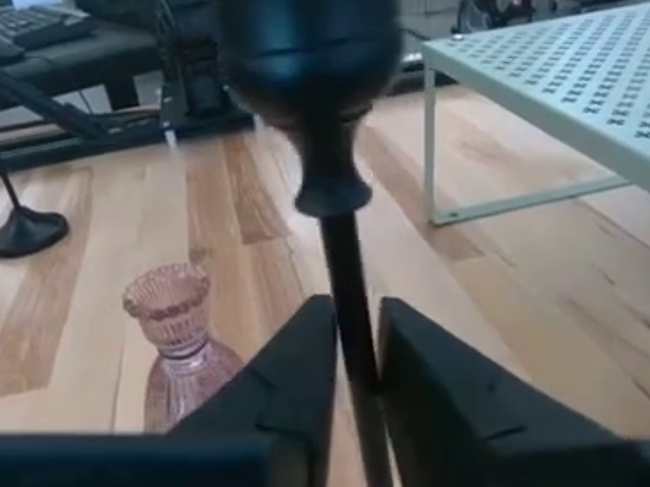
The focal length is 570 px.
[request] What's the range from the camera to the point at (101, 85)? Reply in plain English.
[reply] It's 36.4in away.
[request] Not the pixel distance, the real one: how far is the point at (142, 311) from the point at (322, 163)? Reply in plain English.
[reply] roughly 6.9in
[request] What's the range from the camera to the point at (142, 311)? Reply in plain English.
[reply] 9.3in or so.
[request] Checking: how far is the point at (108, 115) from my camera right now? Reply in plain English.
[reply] The camera is 28.7in from the point at (108, 115).
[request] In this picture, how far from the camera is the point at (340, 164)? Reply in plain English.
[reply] The point at (340, 164) sits about 3.3in away.
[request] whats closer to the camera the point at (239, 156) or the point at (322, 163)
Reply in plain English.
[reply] The point at (322, 163) is closest.
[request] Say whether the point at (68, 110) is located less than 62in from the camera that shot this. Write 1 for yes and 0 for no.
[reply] 1
